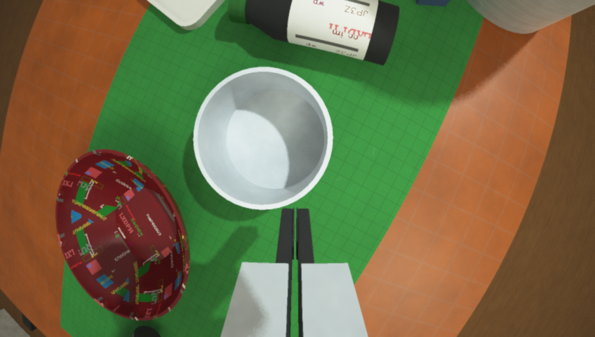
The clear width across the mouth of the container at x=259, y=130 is 8.0 cm.
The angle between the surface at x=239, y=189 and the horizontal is 88 degrees.
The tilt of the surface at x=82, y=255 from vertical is 30 degrees.
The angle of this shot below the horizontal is 83 degrees.
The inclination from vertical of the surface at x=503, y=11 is 2 degrees.
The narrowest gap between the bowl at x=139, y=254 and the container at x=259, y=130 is 3.0 cm.
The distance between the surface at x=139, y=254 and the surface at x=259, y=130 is 16.5 cm.
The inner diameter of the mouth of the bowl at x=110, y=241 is 13.6 cm.
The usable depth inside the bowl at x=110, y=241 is 5.0 cm.
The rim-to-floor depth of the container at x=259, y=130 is 5.1 cm.
